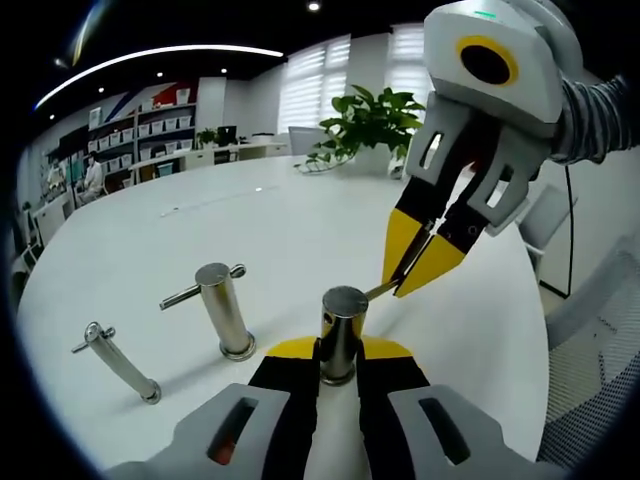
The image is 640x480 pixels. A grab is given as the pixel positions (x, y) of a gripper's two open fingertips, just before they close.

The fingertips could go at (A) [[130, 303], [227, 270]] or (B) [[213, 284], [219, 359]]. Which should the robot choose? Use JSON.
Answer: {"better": "B", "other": "misses"}

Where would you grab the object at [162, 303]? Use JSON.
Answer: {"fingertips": [[153, 340], [271, 289]]}

